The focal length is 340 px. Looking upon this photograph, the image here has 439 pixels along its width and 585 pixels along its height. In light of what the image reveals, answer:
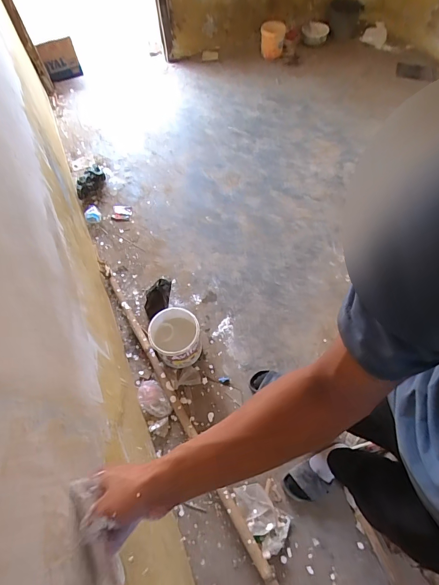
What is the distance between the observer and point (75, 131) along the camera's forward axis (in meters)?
1.87

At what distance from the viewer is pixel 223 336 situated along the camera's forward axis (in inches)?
54.99

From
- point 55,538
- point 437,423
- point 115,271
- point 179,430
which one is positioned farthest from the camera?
point 115,271

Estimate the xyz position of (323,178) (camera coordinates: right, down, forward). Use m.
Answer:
(0.563, -0.614, 1.829)

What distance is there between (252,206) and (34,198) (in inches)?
42.14

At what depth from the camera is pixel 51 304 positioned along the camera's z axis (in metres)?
0.73

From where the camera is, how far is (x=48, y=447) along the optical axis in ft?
1.49

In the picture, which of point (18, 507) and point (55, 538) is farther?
point (55, 538)

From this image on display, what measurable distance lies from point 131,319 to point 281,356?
62.8cm

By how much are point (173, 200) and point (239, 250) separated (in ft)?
1.43

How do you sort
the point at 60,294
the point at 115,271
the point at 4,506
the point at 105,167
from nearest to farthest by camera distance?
the point at 4,506, the point at 60,294, the point at 115,271, the point at 105,167

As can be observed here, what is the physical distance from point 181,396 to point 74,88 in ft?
6.29

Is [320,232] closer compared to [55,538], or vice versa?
[55,538]

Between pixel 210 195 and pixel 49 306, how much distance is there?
3.970 ft

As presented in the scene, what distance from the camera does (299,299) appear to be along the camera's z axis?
147.0 cm

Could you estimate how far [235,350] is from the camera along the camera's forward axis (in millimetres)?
1374

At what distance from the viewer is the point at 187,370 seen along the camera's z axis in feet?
4.33

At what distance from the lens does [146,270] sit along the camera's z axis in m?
1.53

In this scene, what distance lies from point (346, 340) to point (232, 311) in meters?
1.13

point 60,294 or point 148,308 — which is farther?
point 148,308

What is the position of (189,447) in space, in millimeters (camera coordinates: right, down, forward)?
(-35, 181, 393)

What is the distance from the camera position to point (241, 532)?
106.3 cm

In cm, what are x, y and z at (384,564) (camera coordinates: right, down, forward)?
(50.2, 82.5, 102.8)
